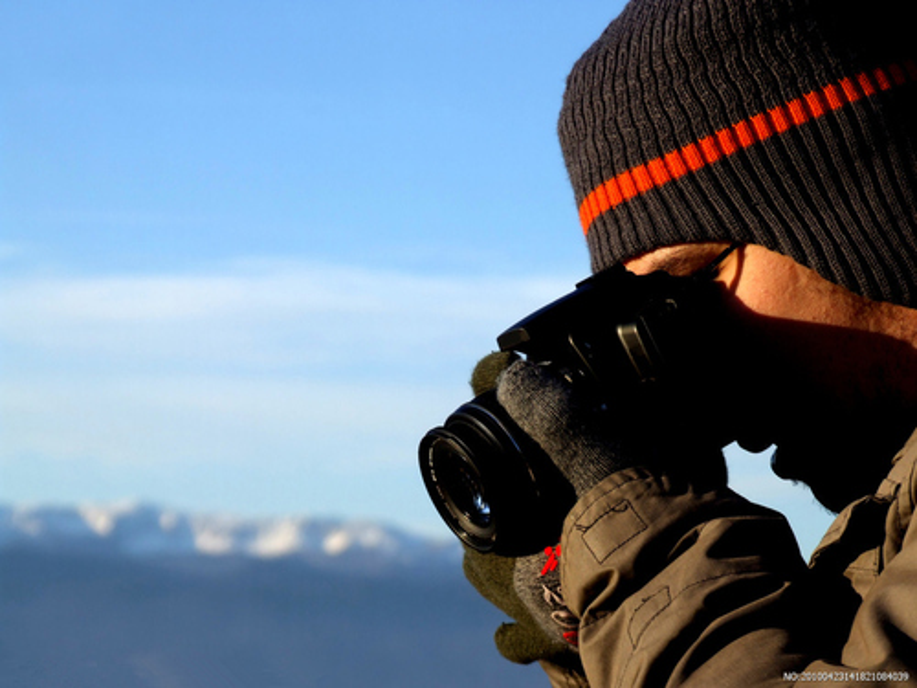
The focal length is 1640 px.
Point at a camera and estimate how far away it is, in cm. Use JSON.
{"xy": [609, 373], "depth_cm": 71.6}
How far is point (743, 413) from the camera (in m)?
0.74
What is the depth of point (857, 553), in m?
0.66
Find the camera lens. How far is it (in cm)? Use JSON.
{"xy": [492, 481], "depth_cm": 69.7}
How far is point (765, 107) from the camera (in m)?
0.76
